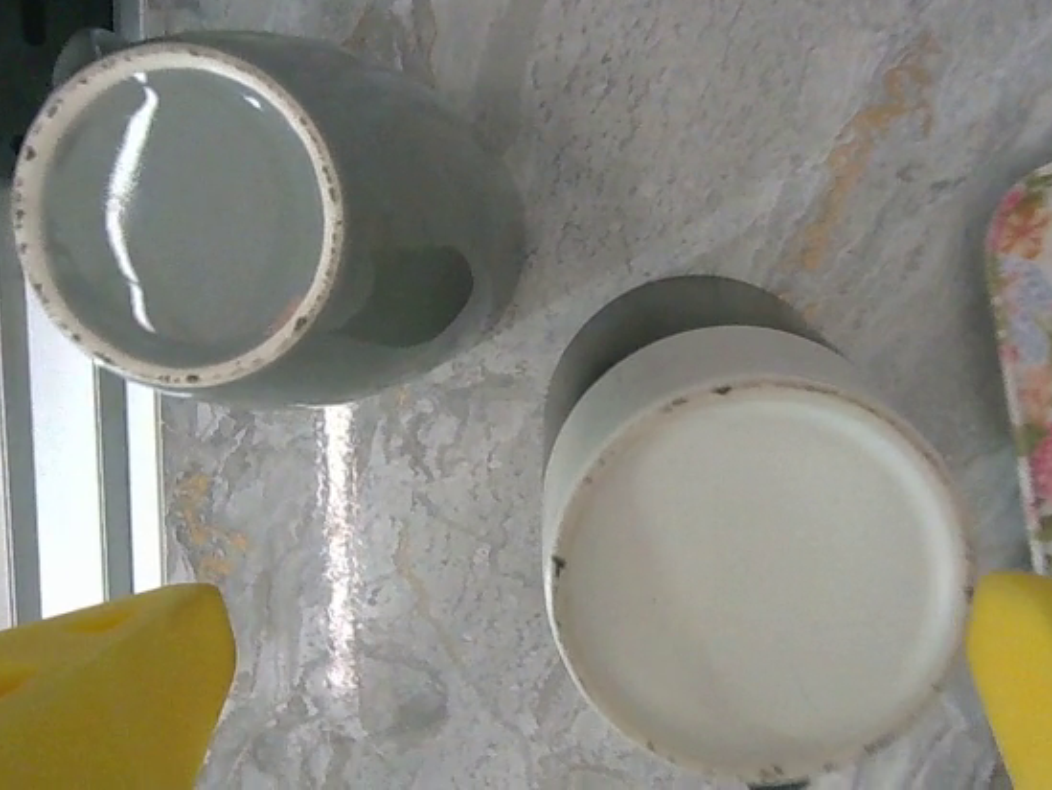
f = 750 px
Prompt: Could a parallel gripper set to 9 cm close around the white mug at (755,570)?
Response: Yes.

